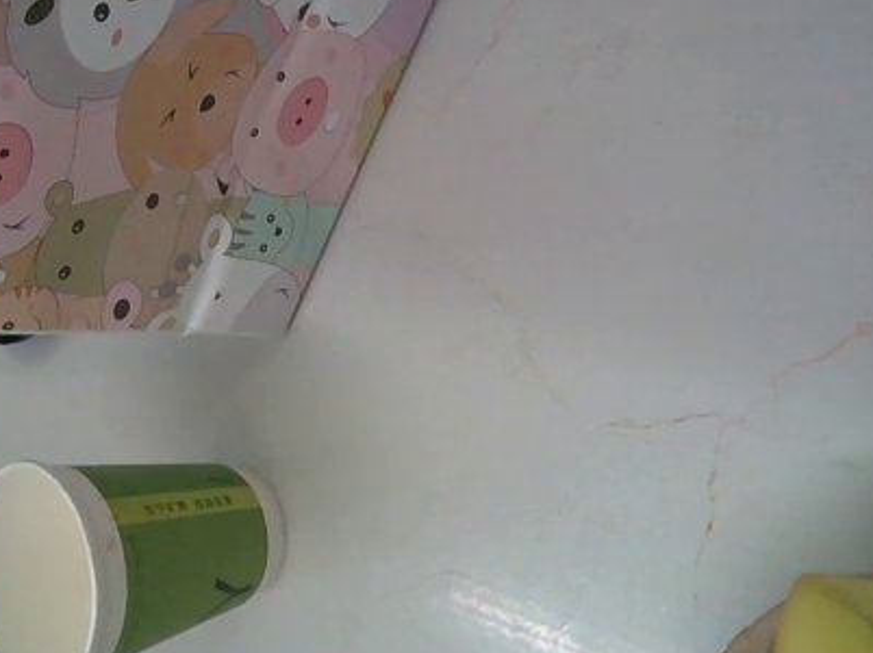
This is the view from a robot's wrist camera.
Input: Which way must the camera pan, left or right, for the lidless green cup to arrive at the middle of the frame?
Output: left
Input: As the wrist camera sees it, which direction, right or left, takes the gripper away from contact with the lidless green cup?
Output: right
